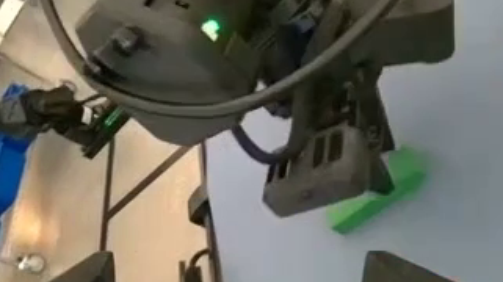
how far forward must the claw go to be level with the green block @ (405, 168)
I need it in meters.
~0.225 meters
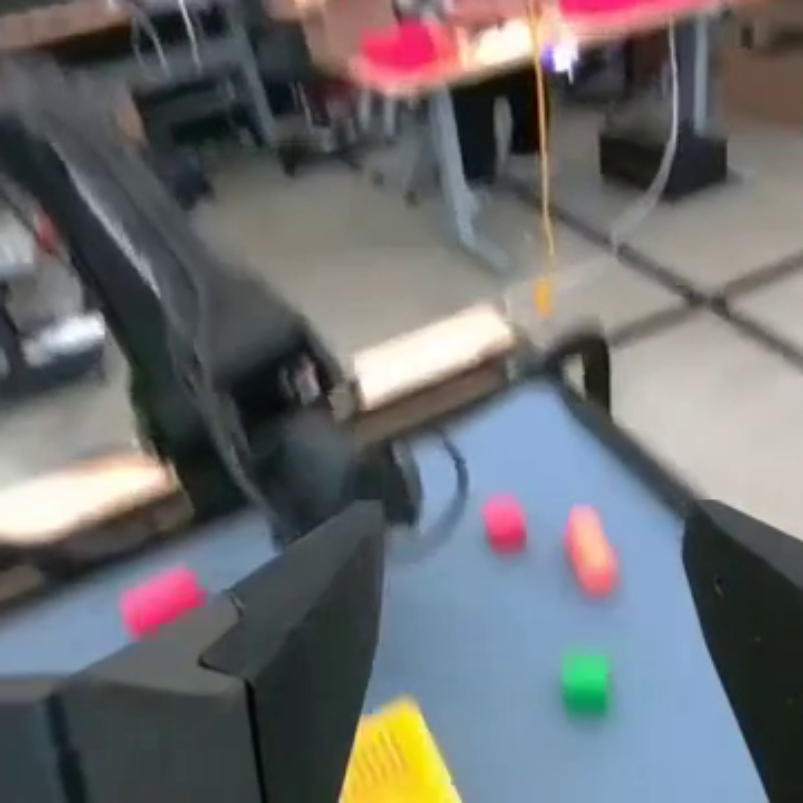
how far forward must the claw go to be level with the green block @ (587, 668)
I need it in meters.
~0.310 meters
